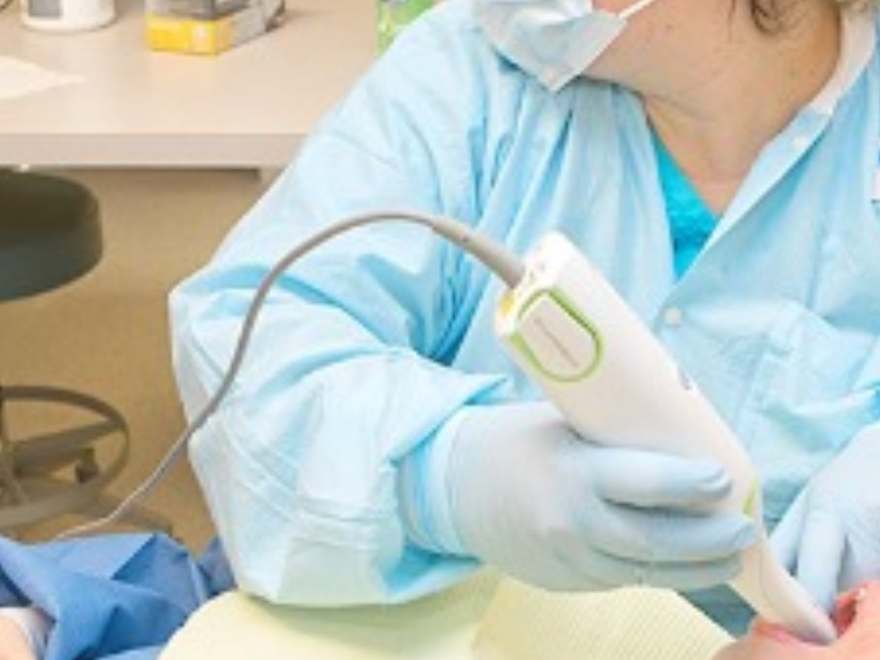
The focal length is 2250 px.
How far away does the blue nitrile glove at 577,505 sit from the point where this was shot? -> around 1.20 m
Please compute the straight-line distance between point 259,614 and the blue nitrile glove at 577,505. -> around 0.26 m
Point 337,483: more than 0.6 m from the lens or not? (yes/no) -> yes
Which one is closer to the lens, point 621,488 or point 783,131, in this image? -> point 621,488
